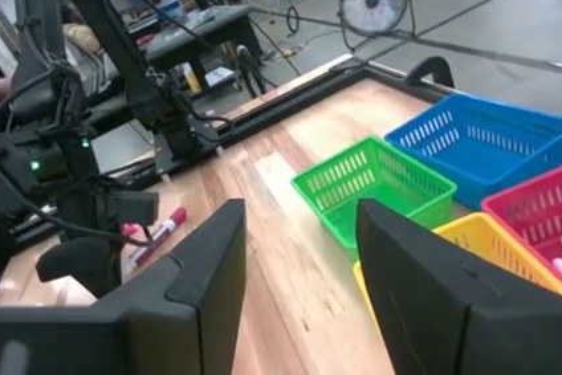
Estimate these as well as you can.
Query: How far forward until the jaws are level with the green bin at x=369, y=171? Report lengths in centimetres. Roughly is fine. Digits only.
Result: 37
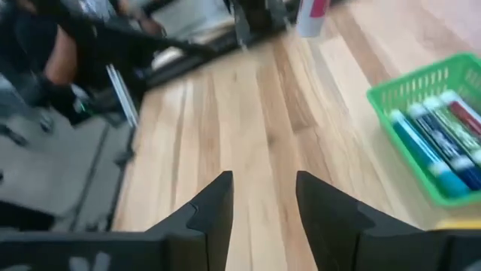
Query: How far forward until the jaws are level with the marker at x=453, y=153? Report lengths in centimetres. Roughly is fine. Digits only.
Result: 14
